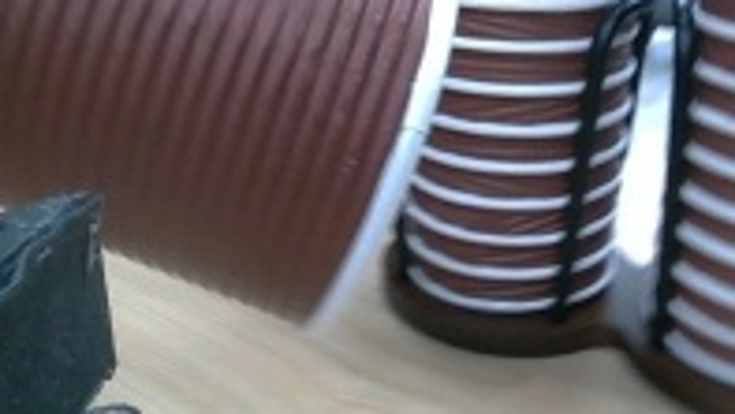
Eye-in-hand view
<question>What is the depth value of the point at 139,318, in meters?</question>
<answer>That's 0.329 m.</answer>
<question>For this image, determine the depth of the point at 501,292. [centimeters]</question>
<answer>Depth: 29.9 cm.</answer>
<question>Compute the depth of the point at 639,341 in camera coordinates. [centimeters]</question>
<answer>Around 29.1 cm.</answer>
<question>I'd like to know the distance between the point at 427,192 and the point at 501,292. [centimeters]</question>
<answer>They're about 4.6 cm apart.</answer>
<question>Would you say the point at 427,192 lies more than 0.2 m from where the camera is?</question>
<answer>yes</answer>
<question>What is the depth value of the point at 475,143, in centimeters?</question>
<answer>The point at 475,143 sits about 28.0 cm away.</answer>
